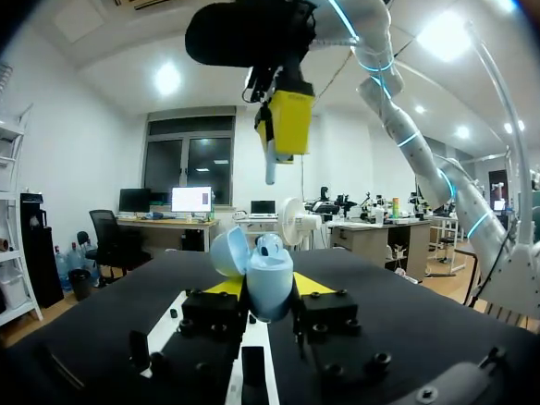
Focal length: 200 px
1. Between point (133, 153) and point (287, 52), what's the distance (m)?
The distance is about 3.46 m.
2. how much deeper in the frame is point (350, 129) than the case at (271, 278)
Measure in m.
2.61 m, approximately.
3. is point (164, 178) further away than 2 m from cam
Yes.
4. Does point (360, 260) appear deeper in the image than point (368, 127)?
No.
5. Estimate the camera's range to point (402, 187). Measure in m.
Close to 2.85 m.
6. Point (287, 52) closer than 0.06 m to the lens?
No.
